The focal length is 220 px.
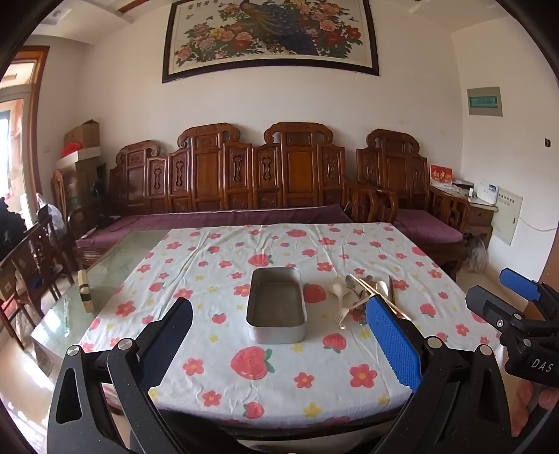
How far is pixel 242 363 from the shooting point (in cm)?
35.6

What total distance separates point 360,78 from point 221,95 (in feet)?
3.69

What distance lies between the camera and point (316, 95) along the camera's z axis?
1.38 metres

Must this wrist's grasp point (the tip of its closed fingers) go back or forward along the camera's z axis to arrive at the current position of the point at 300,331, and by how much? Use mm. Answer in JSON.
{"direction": "forward", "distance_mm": 257}

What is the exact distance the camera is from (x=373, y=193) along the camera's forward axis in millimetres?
1035

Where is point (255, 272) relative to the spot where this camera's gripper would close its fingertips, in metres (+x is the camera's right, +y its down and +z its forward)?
(-0.061, 0.057, 0.427)

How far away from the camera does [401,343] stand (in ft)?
0.23

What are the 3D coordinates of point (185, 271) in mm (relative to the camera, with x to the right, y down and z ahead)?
(-303, 109, 644)

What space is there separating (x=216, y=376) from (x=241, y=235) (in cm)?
61.9

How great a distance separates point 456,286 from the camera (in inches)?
19.89

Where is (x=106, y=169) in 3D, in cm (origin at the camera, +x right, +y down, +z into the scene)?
(-171.6, -67.8, 154.2)

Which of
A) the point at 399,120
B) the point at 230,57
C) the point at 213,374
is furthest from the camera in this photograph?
the point at 399,120

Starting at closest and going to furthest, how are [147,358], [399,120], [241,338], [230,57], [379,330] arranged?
[147,358]
[379,330]
[241,338]
[230,57]
[399,120]

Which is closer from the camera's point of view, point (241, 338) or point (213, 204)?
point (241, 338)

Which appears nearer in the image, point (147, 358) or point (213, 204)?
point (147, 358)

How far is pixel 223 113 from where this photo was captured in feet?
4.71

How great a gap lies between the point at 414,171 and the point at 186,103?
1.98 m

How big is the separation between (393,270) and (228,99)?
160.3 cm

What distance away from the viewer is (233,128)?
4.762ft

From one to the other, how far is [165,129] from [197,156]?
16.59 inches

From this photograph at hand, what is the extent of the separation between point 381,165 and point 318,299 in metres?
1.42

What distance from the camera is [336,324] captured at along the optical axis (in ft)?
1.45

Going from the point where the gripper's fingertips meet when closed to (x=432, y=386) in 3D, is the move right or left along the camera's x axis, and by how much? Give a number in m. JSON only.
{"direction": "right", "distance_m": 0.048}

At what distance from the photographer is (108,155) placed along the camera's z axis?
1.49 meters

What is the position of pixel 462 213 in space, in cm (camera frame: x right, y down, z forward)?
(133.3, -17.4, 113.2)

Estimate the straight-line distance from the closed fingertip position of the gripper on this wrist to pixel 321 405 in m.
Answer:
0.29

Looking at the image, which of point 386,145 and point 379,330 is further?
point 386,145
